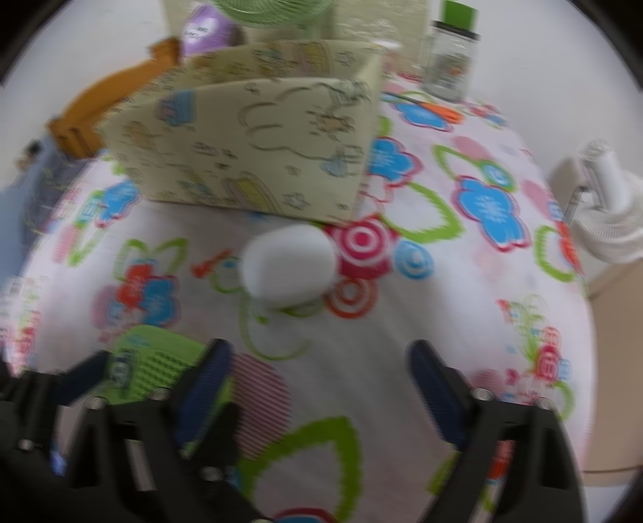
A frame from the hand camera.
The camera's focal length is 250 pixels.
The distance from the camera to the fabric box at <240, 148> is 12 centimeters.
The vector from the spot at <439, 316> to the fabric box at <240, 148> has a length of 15 centimeters.
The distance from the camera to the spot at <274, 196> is 15 centimeters.
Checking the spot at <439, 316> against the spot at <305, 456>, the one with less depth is the spot at <305, 456>.
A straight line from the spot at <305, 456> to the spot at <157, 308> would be 13 centimeters long.
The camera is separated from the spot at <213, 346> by 10 centimeters.
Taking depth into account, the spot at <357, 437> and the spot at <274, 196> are 14 centimeters apart.
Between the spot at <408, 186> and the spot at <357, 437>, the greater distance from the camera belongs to the spot at <408, 186>.
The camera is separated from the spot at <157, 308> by 14 centimeters.
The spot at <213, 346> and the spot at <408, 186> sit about 18 centimeters from each other.
